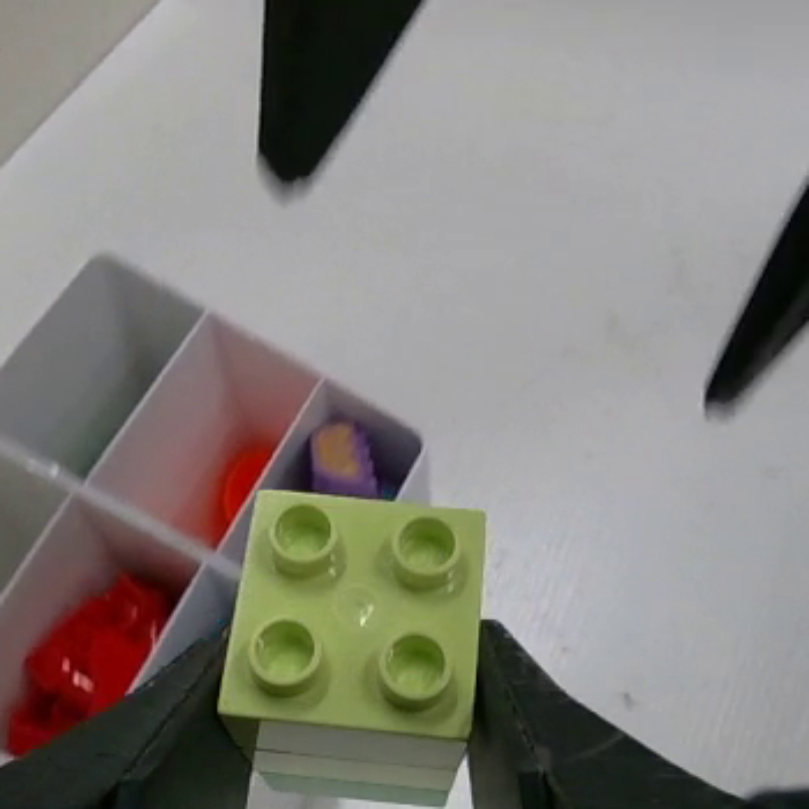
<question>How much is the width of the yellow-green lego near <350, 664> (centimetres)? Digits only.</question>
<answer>3.1</answer>
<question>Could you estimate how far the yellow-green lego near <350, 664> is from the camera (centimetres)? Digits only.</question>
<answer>11.2</answer>
